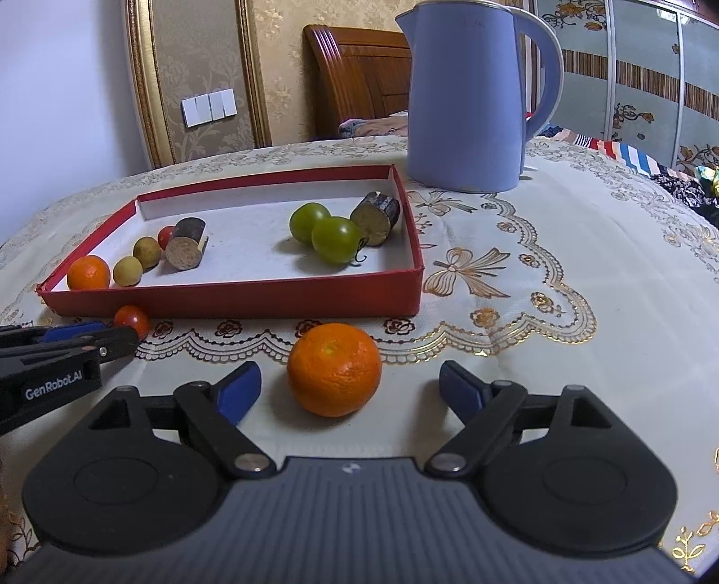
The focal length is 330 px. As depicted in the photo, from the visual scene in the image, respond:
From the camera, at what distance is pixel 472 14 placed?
253 mm

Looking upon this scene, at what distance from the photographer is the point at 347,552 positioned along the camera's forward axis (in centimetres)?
3.6

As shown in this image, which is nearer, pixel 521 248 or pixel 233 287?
pixel 233 287

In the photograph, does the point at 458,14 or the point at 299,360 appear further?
the point at 458,14

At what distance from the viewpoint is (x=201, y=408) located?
0.08 m

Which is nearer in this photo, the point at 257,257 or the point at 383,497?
the point at 383,497

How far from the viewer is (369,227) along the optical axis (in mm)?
258

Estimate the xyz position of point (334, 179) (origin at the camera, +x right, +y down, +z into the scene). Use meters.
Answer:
(-0.016, -0.110, 0.340)

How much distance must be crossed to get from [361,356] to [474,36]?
34.9cm

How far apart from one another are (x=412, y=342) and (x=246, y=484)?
14.5 cm

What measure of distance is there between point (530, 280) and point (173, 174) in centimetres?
60.7

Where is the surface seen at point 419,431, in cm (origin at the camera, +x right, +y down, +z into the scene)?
(3.1, 6.6, 13.9)

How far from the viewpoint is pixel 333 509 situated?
0.149 ft

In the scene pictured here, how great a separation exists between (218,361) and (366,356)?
9.7cm

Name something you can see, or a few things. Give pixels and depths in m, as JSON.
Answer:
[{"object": "loose orange", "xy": [335, 369], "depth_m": 0.133}, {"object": "tall blue kettle", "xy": [468, 99], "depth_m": 0.309}]

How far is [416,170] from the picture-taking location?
392 mm

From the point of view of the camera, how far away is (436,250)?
260 millimetres

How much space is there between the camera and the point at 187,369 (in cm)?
17.7
